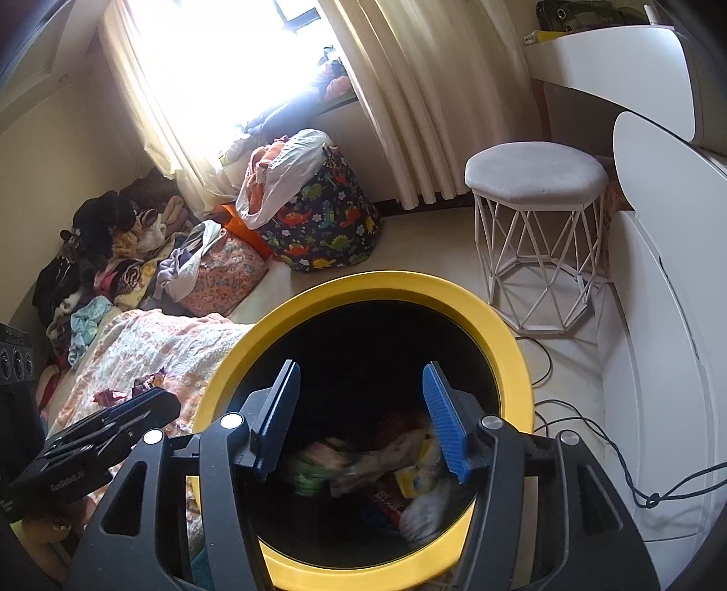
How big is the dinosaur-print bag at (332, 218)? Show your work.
Actual size ≈ 49.6 cm
Edge pixels: (293, 268), (359, 185)
Apparent size = √((359 − 293)² + (268 − 185)²) = 106 px
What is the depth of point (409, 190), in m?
1.116
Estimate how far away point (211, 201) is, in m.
1.522
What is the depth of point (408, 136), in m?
0.945
